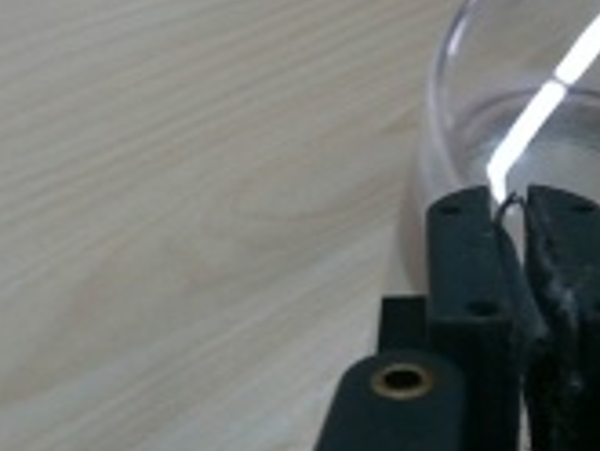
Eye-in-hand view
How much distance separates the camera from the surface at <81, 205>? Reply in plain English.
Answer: Close to 0.262 m.
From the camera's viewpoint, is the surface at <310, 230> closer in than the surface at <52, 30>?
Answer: Yes
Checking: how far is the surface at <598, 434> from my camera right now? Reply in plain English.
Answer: The depth is 0.075 m.
